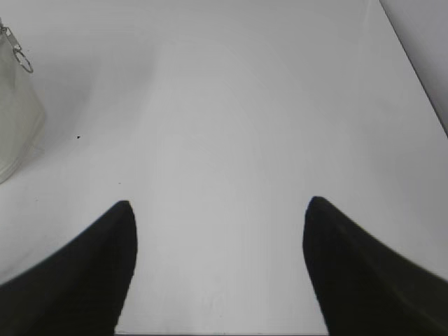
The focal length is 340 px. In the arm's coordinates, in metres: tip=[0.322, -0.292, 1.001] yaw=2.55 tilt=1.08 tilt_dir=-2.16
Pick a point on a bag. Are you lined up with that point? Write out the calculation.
Bag: at (14, 119)
Going straight down, the gripper lands: below the picture
Gap right in the picture ~ -0.210 m
Gap up in the picture ~ 0.198 m
Picture right, in the arm's axes = (cos(yaw), sin(yaw)) = (cos(2.55), sin(2.55)) = (-0.830, 0.558)
Picture up, in the arm's axes = (-sin(yaw), cos(yaw)) = (-0.558, -0.830)
Move = gap right * picture right + gap up * picture up = -0.210 * (-0.830, 0.558) + 0.198 * (-0.558, -0.830) = (0.064, -0.282) m
Target = tip + move = (0.322, -0.292) + (0.064, -0.282) = (0.386, -0.574) m
Length of the move = sqrt(0.064**2 + (-0.282)**2) = 0.289 m
Lined up (within 0.02 m)? 0.289 >= 0.02, so no
